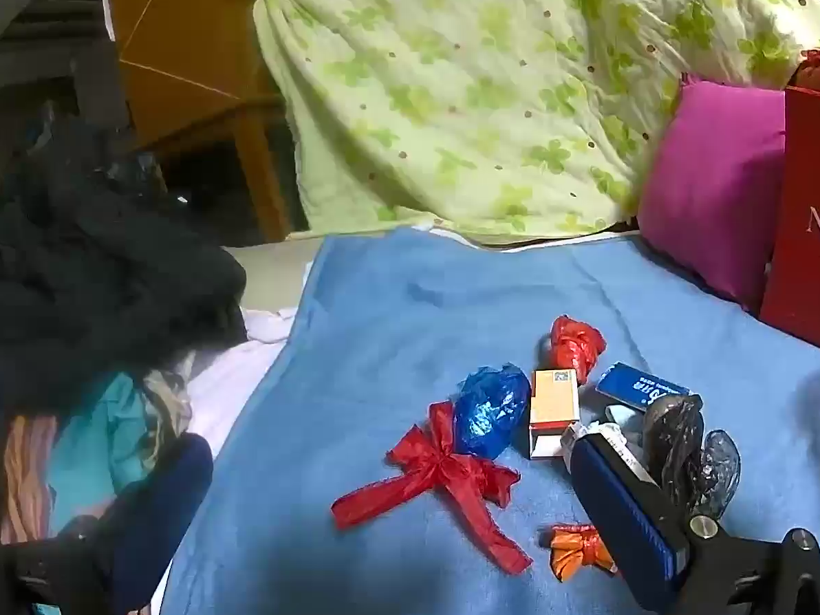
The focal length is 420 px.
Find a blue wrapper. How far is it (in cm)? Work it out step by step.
Pixel: (489, 410)
Edge pixels: (453, 401), (523, 417)
Apparent size = sqrt((523 - 453)^2 + (417 - 401)^2) = 72 px
Physical size ≈ 6.9 cm
Distance = focal length * physical size / apparent size = 420 * 6.9 / 72 = 40.2 cm
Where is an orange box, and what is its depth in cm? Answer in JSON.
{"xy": [554, 410], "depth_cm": 36.0}
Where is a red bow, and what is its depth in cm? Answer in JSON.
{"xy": [446, 462], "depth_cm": 36.3}
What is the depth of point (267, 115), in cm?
100.2
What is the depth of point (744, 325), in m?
0.43
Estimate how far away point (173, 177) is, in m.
1.03
